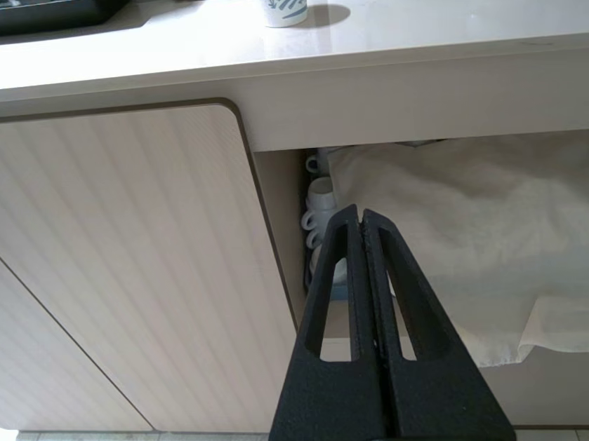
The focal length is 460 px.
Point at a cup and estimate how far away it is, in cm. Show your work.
Pixel: (274, 8)
Endpoints: (259, 6), (307, 6)
Span in the image = 307 - 259 = 48 px
Actual span: about 5.2 cm
Distance = focal length * actual span / span in the image = 460 * 5.2 / 48 = 49.8 cm
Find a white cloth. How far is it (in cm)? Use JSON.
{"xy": [587, 234], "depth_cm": 70.6}
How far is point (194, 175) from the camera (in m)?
0.539
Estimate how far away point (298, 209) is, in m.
0.816
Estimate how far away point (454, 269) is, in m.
0.763
